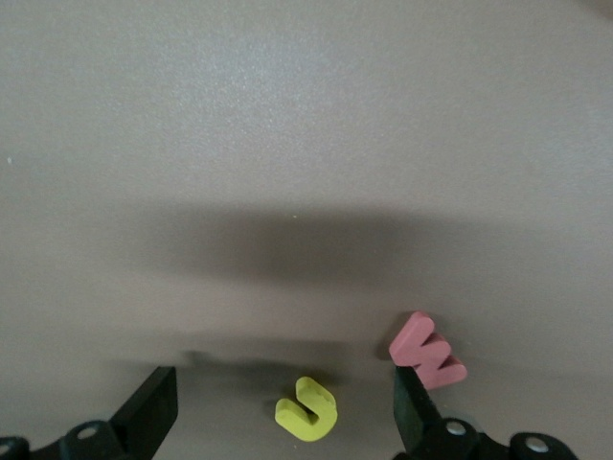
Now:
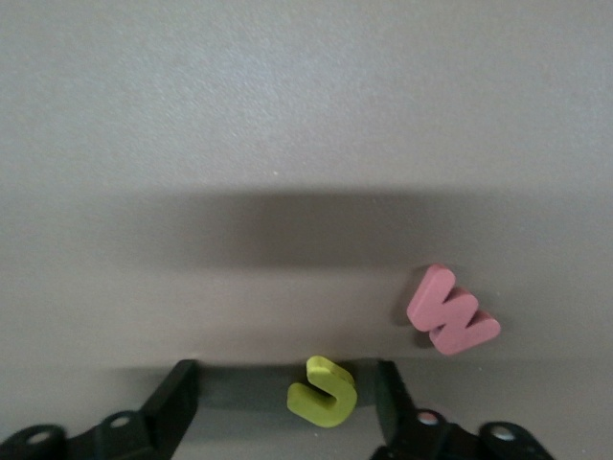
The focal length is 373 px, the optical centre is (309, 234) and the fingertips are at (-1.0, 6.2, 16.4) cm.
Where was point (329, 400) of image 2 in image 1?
[313, 417]
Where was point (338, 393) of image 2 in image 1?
[321, 412]
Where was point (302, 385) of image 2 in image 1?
[290, 401]
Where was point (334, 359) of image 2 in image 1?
[321, 382]
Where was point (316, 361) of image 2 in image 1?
[305, 381]
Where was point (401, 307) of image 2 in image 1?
[385, 345]
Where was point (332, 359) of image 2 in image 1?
[319, 382]
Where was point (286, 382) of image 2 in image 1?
[276, 397]
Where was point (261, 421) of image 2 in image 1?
[248, 428]
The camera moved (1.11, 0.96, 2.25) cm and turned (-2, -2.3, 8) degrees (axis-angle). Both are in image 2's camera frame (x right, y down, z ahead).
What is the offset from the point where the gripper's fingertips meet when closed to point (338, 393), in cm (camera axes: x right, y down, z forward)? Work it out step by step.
Same point in image 1: (321, 412)
Lens distortion: small
Without the rotation = (321, 412) rotated by (2, 2.3, -8) degrees = (359, 393)
Parallax in x = 359 - 338 = 21 px
Pixels from centre = 359 - 309 = 50 px
Depth = (focal length · move right - pixels from centre · move ahead) / parallax = (373 · 1.11 - 50 · 2.25) / 21 = (414.03 - 112.5) / 21 = 301.53 / 21 = 14.4 cm
Right of the camera = (x - centre x) · depth / focal length = (338 - 309) · 14.4 / 373 = 1.1 cm
Down from the camera = (y - centre y) · depth / focal length = (393 - 234) · 14.4 / 373 = 6.1 cm
Offset = (right, down, depth) - fingertips = (1.1, 6.1, 14.4) - (-1.0, 6.2, 16.4) = (2.1, -0.1, -2.0) cm
If I closed now, would that point be between the fingertips? maybe
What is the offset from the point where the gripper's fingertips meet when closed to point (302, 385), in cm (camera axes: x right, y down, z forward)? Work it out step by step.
Same point in image 1: (290, 401)
Lens distortion: small
Without the rotation = (290, 401) rotated by (2, 2.3, -8) degrees = (327, 386)
Parallax in x = 327 - 302 = 25 px
Pixels from centre = 327 - 309 = 18 px
Depth = (focal length · move right - pixels from centre · move ahead) / parallax = (373 · 1.11 - 18 · 2.25) / 25 = (414.03 - 40.5) / 25 = 373.53 / 25 = 14.9 cm
Right of the camera = (x - centre x) · depth / focal length = (302 - 309) · 14.9 / 373 = -0.3 cm
Down from the camera = (y - centre y) · depth / focal length = (385 - 234) · 14.9 / 373 = 6.0 cm
Offset = (right, down, depth) - fingertips = (-0.3, 6.0, 14.9) - (-1.0, 6.2, 16.4) = (0.7, -0.2, -1.5) cm
If I closed now, would that point be between the fingertips? yes
